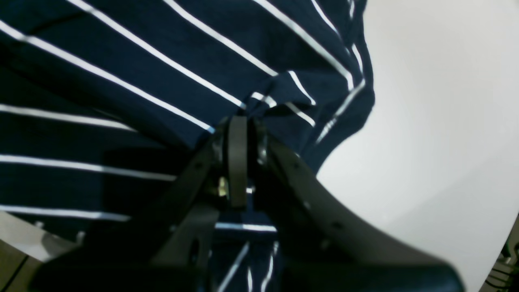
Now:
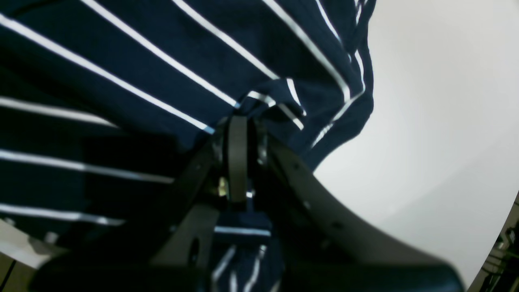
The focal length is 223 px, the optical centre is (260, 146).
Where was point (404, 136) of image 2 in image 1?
[408, 140]
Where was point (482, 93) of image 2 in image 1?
[488, 100]
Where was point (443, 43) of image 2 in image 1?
[446, 49]
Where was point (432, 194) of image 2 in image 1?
[438, 202]
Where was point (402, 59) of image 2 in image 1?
[404, 63]
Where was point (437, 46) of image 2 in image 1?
[439, 52]
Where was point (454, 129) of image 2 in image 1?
[459, 136]
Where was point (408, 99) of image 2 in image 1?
[411, 104]
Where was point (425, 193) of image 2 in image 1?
[431, 200]
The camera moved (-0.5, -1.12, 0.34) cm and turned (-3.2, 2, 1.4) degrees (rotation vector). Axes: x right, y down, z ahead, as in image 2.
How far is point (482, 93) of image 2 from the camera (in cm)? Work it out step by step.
Same point in image 1: (488, 100)
Lens distortion: small
Corrected for the turn = (488, 100) rotated by (3.2, -2, -1.4) degrees = (474, 83)
Disparity in y = 83 - 93 = -10 px
Pixels from centre = 83 - 146 = -63 px
Depth = (focal length * move down - pixels from centre * move ahead) / disparity = (223 * (-1.12) - (-63) * 0.34) / (-10) = (-249.76 - (-21.42)) / (-10) = -228.34 / (-10) = 22.8 cm
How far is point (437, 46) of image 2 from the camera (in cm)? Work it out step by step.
Same point in image 1: (439, 52)
Lens distortion: small
Corrected for the turn = (439, 52) rotated by (3.2, -2, -1.4) degrees = (428, 35)
Disparity in y = 35 - 46 = -11 px
Pixels from centre = 35 - 146 = -111 px
Depth = (focal length * move down - pixels from centre * move ahead) / disparity = (223 * (-1.12) - (-111) * 0.34) / (-11) = (-249.76 - (-37.74)) / (-11) = -212.02 / (-11) = 19.3 cm
